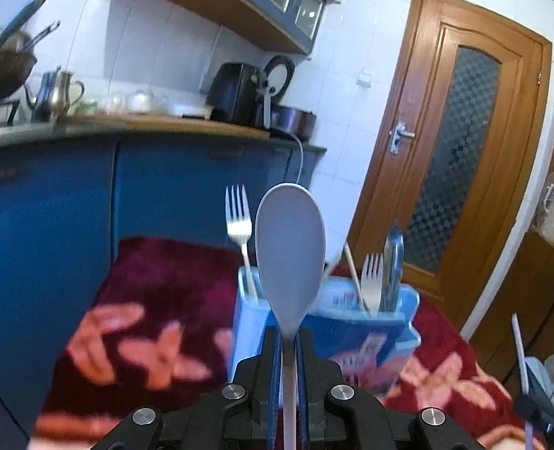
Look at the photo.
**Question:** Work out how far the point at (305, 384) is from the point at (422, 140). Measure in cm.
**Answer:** 152.4

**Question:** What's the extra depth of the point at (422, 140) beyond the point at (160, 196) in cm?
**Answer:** 66.4

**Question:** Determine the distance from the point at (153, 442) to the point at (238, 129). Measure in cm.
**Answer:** 85.2

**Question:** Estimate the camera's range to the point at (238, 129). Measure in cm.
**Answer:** 82.8

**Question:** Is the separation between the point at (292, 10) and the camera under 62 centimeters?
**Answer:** nope

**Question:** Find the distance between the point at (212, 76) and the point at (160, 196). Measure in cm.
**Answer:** 94.0

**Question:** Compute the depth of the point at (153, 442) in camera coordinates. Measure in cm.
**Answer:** 4.8

